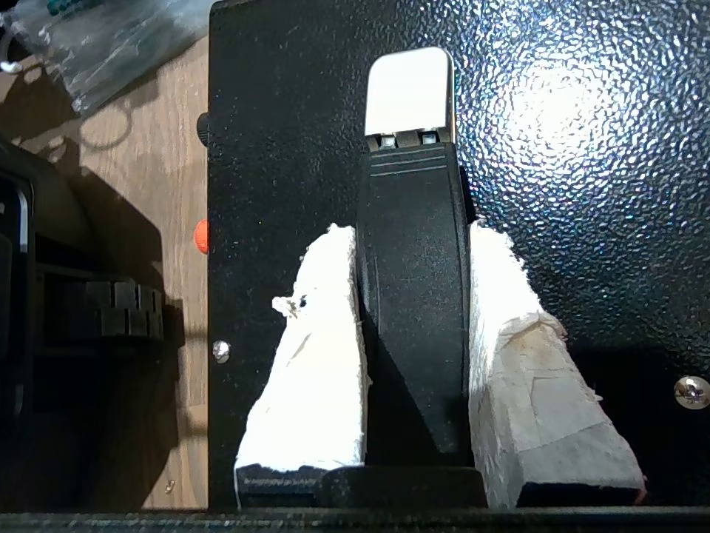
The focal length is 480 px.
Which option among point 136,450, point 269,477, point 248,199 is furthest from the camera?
point 136,450

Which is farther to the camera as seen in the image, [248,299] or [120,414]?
[120,414]

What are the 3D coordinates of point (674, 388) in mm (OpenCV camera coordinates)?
(87, 33, 126)

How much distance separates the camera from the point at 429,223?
0.377ft

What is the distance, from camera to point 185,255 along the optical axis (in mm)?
599

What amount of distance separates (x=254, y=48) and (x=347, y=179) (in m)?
0.06

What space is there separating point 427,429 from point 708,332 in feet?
0.28

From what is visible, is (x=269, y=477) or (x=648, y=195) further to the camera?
(x=648, y=195)

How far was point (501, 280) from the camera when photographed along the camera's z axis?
0.10 m

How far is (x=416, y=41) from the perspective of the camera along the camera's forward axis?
150 millimetres

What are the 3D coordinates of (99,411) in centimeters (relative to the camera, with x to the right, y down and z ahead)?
(-28.7, 16.3, 54.0)

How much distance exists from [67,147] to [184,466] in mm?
482

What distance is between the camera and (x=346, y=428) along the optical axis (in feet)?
0.26

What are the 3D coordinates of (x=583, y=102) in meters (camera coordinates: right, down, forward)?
(0.066, -0.047, 0.135)

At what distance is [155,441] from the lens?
1.800 ft

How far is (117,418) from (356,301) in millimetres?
559

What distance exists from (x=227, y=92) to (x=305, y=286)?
4.07 inches

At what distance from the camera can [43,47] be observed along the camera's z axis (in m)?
0.64

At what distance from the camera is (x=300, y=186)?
16.0 centimetres

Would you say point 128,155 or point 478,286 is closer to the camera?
point 478,286

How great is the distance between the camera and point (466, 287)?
109 millimetres

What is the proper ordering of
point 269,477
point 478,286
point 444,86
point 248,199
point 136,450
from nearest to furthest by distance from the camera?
point 269,477 → point 478,286 → point 444,86 → point 248,199 → point 136,450
